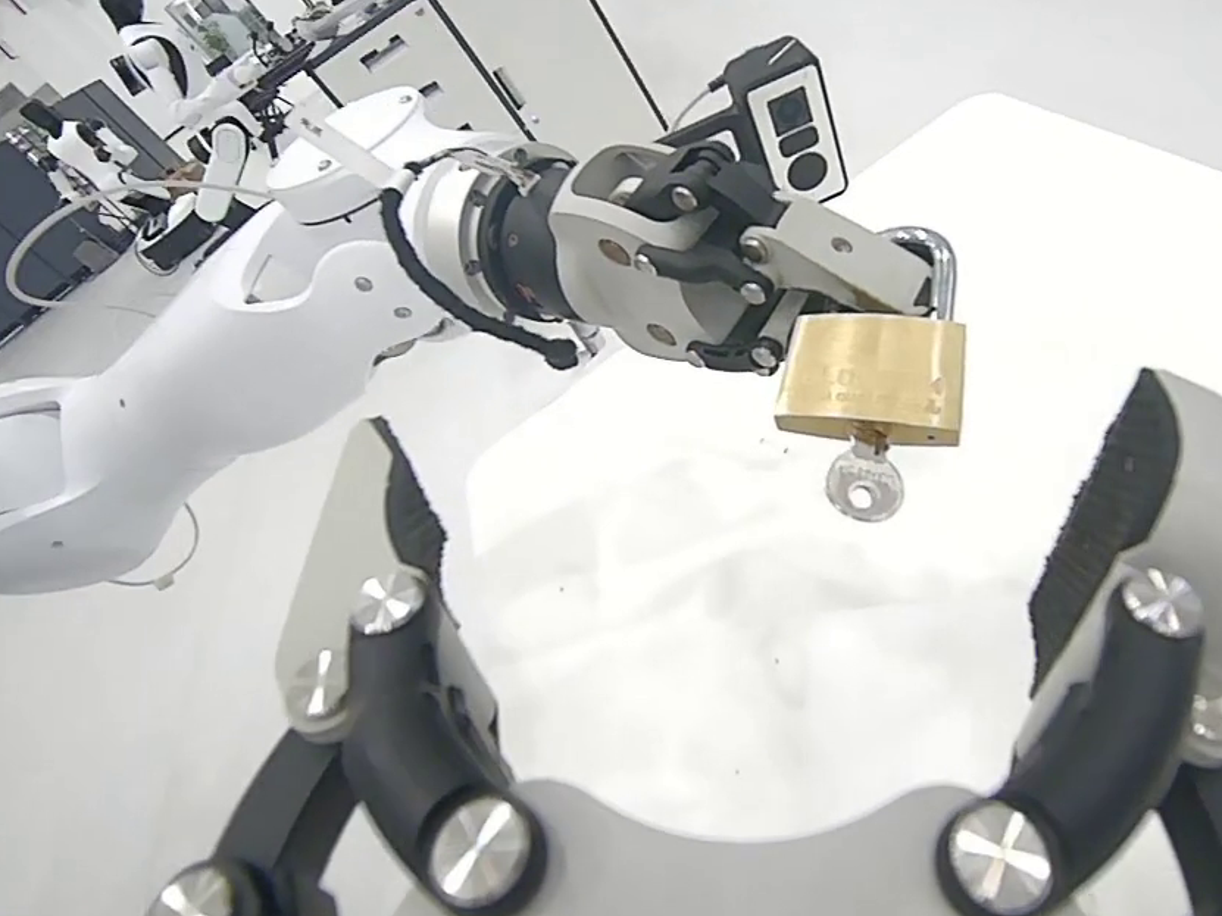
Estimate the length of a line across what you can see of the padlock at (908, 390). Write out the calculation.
Real size ≈ 4.5 cm
Opposite edges: (831, 315), (957, 438)
Size in pixels = √((957 - 831)² + (438 - 315)²) = 176 px
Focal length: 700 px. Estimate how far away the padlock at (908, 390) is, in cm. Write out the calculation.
Depth = focal length · real size / size in pixels = 700 · 4.5 / 176 = 17.9 cm
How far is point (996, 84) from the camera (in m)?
2.055
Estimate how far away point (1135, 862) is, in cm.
25.2
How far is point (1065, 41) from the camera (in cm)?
204.0
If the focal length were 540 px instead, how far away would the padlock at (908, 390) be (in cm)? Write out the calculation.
Depth = focal length · real size / size in pixels = 540 · 4.5 / 176 = 13.8 cm
